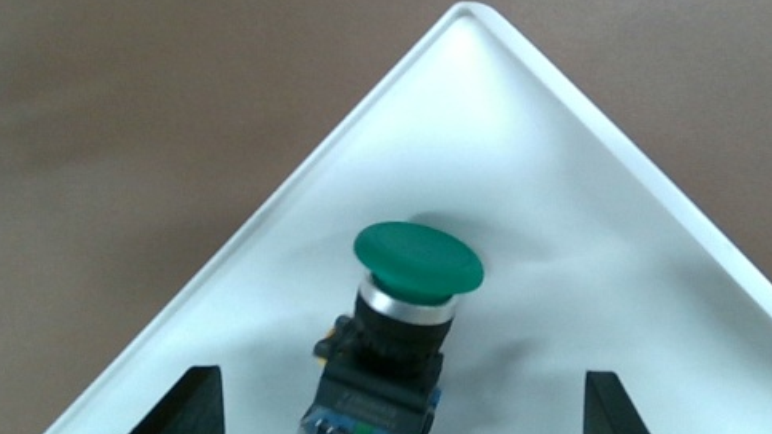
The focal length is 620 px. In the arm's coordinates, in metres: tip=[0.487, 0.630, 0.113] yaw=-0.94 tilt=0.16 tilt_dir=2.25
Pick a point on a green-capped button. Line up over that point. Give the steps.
Green-capped button: pixel (390, 369)
Going straight down, the gripper lands at: (428, 343)
Offset right in the image ≈ -0.012 m
Offset up in the image ≈ -0.010 m
Image right, in the arm's axes = (cos(yaw), sin(yaw)) = (cos(-0.94), sin(-0.94)) = (0.590, -0.808)
Image up, in the arm's axes = (-sin(yaw), cos(yaw)) = (0.808, 0.590)
Move = offset right × image right + offset up × image up = -0.012 × (0.590, -0.808) + (-0.010) × (0.808, 0.590) = (-0.015, 0.004) m
Target = tip + move = (0.487, 0.630) + (-0.015, 0.004) = (0.472, 0.634) m
Distance to move = √((-0.015)² + 0.004²) = 0.016 m
Lined up already (within 0.02 m)? 0.016 < 0.02, so yes
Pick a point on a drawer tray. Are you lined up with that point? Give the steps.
Drawer tray: pixel (606, 240)
Going straight down, the gripper lands at: (428, 343)
Offset right in the image ≈ 0.057 m
Offset up in the image ≈ 0.024 m
Image right, in the arm's axes = (cos(yaw), sin(yaw)) = (cos(-0.94), sin(-0.94)) = (0.590, -0.808)
Image up, in the arm's axes = (-sin(yaw), cos(yaw)) = (0.808, 0.590)
Move = offset right × image right + offset up × image up = 0.057 × (0.590, -0.808) + 0.024 × (0.808, 0.590) = (0.053, -0.032) m
Target = tip + move = (0.487, 0.630) + (0.053, -0.032) = (0.540, 0.598) m
Distance to move = √(0.053² + (-0.032)²) = 0.062 m
Lined up (within 0.02 m)? 0.062 ≥ 0.02, so no
